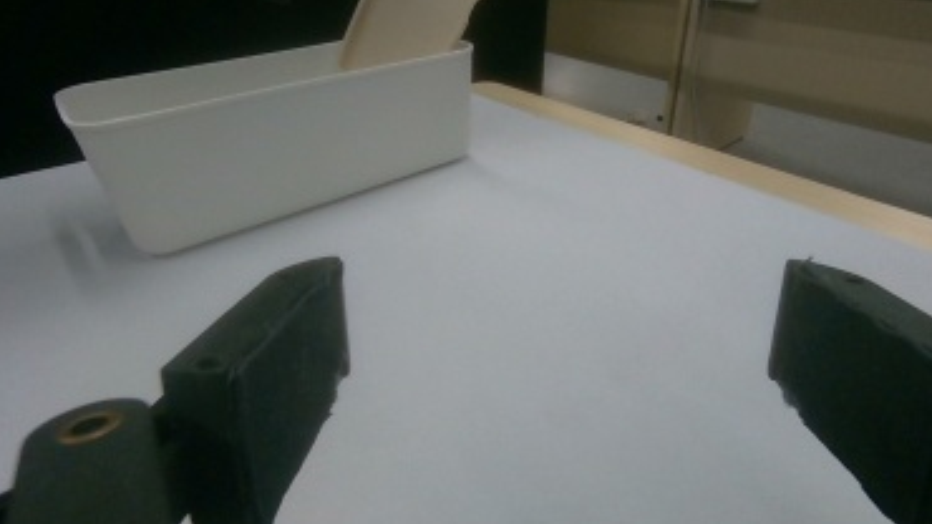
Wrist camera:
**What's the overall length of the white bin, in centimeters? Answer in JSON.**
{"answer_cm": 25.3}

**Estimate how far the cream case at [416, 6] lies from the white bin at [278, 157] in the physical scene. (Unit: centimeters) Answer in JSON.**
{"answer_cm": 16.5}

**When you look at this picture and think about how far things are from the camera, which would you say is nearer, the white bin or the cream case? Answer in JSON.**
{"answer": "white bin"}

